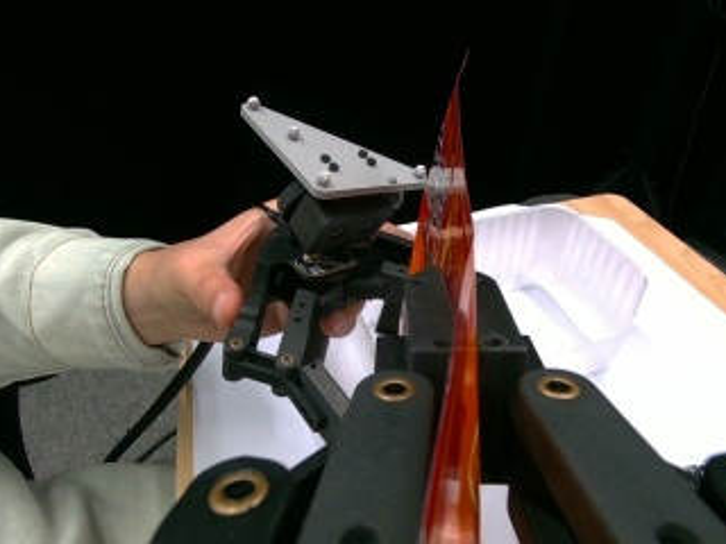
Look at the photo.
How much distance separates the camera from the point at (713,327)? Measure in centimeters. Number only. 44.6
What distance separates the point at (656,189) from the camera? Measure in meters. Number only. 1.444
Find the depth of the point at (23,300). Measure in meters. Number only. 0.304
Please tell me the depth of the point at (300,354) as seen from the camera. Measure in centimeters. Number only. 20.9
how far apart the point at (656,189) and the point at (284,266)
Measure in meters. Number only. 1.547
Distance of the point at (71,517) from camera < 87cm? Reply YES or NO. YES
